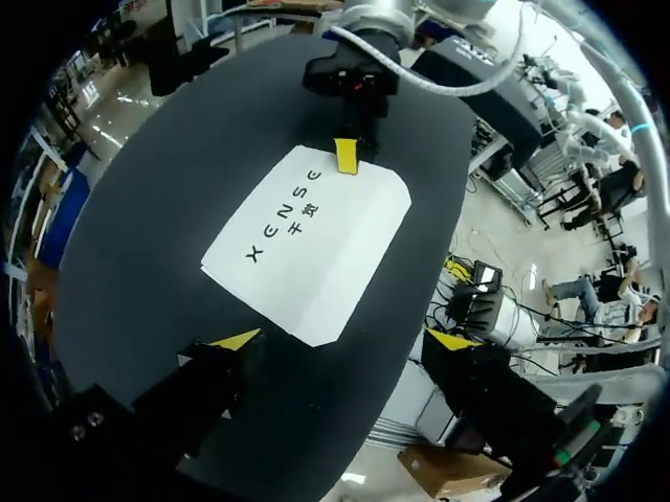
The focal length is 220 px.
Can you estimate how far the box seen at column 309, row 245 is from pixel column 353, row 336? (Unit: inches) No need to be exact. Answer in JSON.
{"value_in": 5}

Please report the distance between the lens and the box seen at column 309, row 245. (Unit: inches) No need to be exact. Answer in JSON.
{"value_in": 8}

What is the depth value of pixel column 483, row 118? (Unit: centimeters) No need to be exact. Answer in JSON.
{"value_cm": 77}

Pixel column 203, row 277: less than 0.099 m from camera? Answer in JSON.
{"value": false}

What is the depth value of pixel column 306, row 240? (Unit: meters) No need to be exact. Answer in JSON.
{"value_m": 0.20}

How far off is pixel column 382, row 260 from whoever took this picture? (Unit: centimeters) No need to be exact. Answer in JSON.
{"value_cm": 29}

